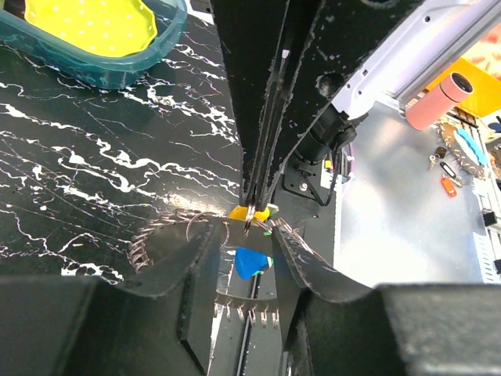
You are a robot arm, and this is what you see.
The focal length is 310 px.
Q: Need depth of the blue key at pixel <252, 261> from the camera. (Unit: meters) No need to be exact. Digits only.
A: 0.18
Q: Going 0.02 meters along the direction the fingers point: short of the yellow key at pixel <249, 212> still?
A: No
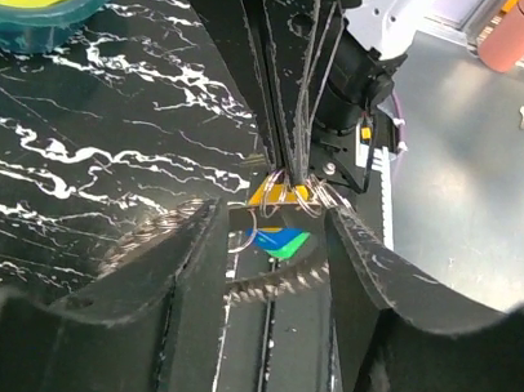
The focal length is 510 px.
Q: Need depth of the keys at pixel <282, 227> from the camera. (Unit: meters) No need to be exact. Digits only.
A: 0.22
